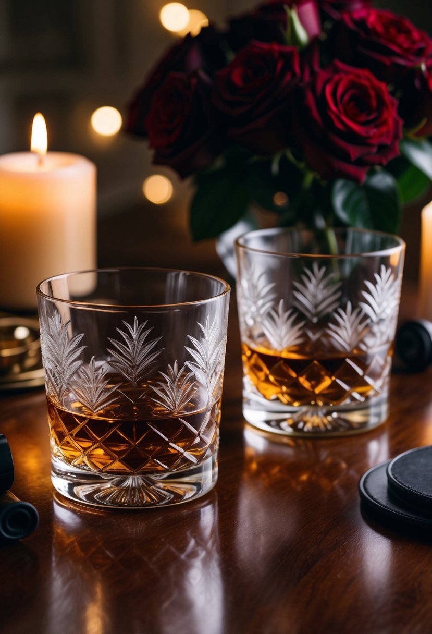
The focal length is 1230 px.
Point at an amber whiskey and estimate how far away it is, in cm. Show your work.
Location: (132, 437)
Edge pixels: (51, 437), (217, 437)
Size in the image = 217 − 51 = 166 px
True size ≈ 7.4 cm
Depth = focal length × true size ÷ size in the image = 1230 × 7.4 ÷ 166 = 54.8 cm
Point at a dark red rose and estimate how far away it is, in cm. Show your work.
Location: (347, 122)
Edge pixels: (340, 61), (355, 179)
Size in the image = √((355 − 340)² + (179 − 61)²) = 119 px
True size ≈ 6.4 cm
Depth = focal length × true size ÷ size in the image = 1230 × 6.4 ÷ 119 = 66.2 cm
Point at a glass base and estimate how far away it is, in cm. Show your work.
Location: (134, 486)
Edge pixels: (53, 487), (214, 483)
Size in the image = √((214 − 53)² + (487 − 483)²) = 161 px
True size ≈ 7.3 cm
Depth = focal length × true size ÷ size in the image = 1230 × 7.3 ÷ 161 = 55.8 cm
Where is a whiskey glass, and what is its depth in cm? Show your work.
Location: (134, 384)
Edge pixels: (132, 268), (134, 506)
Size in the image = √((134 − 132)² + (506 − 268)²) = 238 px
True size ≈ 10.6 cm
Depth = focal length × true size ÷ size in the image = 1230 × 10.6 ÷ 238 = 54.8 cm
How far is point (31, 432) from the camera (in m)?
0.646
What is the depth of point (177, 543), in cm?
53.2
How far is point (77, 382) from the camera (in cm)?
54.9
